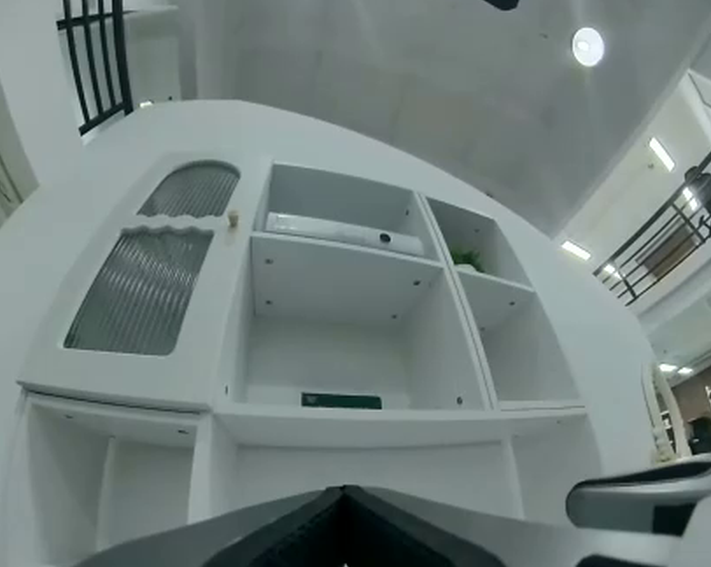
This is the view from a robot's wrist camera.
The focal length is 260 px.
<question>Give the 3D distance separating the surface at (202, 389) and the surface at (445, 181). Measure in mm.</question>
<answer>About 1876 mm.</answer>
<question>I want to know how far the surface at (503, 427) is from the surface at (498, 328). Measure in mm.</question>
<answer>The distance is about 360 mm.</answer>
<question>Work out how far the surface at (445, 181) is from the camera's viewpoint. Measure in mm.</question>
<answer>Roughly 1758 mm from the viewpoint.</answer>
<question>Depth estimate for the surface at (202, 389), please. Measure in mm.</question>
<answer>Close to 246 mm.</answer>
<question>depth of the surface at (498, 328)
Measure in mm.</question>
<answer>Depth: 712 mm.</answer>
